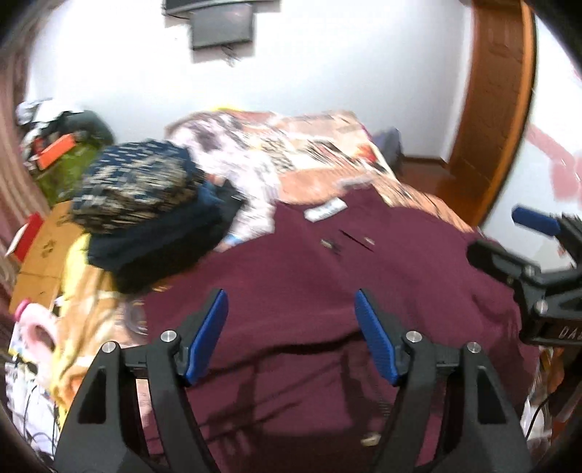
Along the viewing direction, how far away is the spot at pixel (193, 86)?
111.0 cm.

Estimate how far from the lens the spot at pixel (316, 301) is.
23.8 cm.

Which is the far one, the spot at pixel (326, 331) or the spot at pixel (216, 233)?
The spot at pixel (216, 233).

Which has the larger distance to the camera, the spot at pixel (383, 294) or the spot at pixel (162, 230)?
The spot at pixel (162, 230).

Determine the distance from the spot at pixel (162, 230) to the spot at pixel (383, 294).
30.2 cm.

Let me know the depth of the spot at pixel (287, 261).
29.3 cm.

